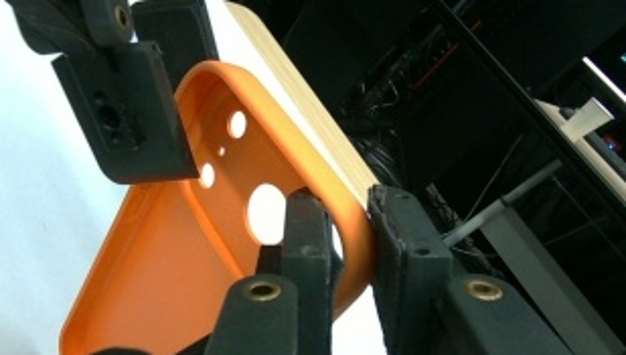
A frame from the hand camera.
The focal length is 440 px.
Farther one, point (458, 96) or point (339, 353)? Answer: Point (458, 96).
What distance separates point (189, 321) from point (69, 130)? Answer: 0.215 meters.
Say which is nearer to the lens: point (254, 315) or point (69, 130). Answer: Point (254, 315).
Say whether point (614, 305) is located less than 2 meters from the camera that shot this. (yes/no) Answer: Yes.
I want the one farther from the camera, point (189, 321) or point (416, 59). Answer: Point (416, 59).
